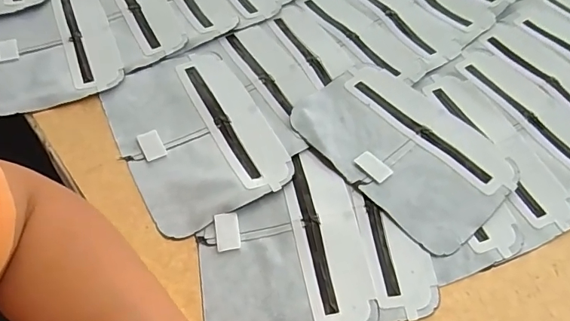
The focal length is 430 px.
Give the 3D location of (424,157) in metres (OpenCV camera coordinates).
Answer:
(0.129, -0.002, 0.395)

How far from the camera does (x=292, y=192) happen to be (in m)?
0.369

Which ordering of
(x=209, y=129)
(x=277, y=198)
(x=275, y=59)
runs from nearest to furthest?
1. (x=277, y=198)
2. (x=209, y=129)
3. (x=275, y=59)

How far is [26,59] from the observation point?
0.443m

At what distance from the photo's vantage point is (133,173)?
1.240 ft

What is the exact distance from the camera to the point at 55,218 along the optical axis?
0.263 m

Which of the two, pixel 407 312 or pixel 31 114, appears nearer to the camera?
pixel 407 312

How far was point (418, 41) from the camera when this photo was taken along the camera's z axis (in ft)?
1.583

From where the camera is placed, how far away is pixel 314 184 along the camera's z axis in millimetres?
377

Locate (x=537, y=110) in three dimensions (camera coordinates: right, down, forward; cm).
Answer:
(25.4, -5.0, 43.3)

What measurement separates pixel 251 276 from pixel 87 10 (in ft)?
1.166

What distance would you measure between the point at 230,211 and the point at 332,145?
11.0 centimetres

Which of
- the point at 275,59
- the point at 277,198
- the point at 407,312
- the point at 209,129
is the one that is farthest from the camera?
the point at 275,59

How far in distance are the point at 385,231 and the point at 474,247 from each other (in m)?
0.073

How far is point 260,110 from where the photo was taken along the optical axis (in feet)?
1.375

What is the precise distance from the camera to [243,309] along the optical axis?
316 millimetres

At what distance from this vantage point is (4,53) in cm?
44.5

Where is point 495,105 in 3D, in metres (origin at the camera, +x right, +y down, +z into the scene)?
(0.211, -0.055, 0.430)

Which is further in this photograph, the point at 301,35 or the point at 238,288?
the point at 301,35

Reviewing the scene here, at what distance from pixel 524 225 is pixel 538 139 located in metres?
0.096

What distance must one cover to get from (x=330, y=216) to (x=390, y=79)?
17.5 cm

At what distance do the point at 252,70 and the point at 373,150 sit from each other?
0.150 meters

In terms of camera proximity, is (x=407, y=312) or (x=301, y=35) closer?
(x=407, y=312)
